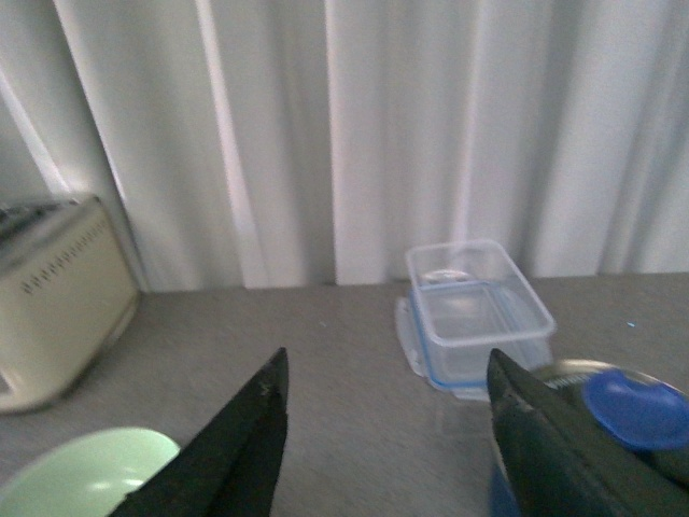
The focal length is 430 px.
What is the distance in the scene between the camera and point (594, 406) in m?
0.227

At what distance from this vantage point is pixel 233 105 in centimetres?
51.0

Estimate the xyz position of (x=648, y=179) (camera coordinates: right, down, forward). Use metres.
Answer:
(0.405, -0.113, 0.567)

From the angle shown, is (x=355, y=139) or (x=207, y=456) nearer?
(x=207, y=456)

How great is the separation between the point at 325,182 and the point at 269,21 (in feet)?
0.664

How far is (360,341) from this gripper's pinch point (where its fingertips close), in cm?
40.6

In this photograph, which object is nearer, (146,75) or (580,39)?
(580,39)

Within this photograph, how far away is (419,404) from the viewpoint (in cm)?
41.2

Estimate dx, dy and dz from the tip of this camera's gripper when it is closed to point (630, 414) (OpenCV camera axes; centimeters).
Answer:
(14.0, 5.6, 12.0)

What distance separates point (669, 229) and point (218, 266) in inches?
25.29

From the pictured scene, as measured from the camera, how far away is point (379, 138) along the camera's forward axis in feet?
1.742

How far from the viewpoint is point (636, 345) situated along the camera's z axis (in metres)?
0.475

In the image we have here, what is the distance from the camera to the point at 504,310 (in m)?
0.499

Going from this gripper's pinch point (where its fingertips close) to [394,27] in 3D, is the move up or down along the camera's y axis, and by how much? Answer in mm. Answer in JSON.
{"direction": "up", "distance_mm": 280}

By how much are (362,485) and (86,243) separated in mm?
449

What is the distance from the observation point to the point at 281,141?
1.780 ft

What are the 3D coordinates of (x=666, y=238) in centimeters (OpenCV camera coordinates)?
(45.1, -3.5, 59.5)

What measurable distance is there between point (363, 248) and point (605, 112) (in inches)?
13.25

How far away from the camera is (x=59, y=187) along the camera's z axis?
569 mm

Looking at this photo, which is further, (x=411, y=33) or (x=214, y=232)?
(x=214, y=232)

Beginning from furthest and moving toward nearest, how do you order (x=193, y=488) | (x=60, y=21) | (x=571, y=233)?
(x=571, y=233) > (x=60, y=21) > (x=193, y=488)

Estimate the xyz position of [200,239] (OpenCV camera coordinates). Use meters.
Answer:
(-0.210, -0.035, 0.624)

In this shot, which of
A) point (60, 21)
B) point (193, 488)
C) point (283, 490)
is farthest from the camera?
point (60, 21)

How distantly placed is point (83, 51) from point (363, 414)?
49.1cm

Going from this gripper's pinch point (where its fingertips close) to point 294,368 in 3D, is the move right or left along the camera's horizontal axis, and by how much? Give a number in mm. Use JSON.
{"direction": "left", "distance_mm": 62}

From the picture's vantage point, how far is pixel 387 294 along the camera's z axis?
59.6 cm

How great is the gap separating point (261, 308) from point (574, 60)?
1.586ft
